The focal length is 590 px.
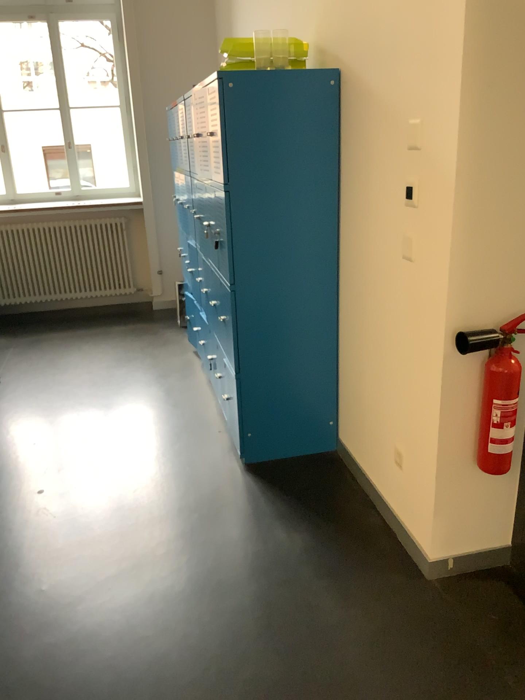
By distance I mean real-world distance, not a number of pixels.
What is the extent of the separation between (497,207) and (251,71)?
1.22 metres

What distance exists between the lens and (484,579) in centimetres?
207

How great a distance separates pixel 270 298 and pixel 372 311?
0.48 metres

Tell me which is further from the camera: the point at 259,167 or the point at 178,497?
the point at 178,497

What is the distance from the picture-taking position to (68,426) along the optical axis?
10.9ft

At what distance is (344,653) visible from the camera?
5.85 ft

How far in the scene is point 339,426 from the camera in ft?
9.40

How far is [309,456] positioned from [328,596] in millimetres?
936

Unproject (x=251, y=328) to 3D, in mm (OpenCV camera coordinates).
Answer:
(-44, -63, 2631)

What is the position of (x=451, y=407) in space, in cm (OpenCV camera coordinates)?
(61, 21, 189)

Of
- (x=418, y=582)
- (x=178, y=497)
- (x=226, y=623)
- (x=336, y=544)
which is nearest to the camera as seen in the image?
(x=226, y=623)

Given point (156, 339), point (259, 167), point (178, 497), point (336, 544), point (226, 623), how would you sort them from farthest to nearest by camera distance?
point (156, 339) > point (178, 497) > point (259, 167) > point (336, 544) > point (226, 623)

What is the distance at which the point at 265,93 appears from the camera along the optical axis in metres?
2.33

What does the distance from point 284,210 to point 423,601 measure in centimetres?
159

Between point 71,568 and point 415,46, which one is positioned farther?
point 71,568

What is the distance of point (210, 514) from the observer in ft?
8.16

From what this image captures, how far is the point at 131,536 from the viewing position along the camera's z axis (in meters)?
2.36

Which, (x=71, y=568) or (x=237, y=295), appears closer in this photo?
(x=71, y=568)

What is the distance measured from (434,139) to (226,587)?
63.7 inches

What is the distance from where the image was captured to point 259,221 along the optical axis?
8.18 feet

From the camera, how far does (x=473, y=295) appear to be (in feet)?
5.79

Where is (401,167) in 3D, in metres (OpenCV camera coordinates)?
(0.46, -0.58, 1.94)

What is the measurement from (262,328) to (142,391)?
1.40 m
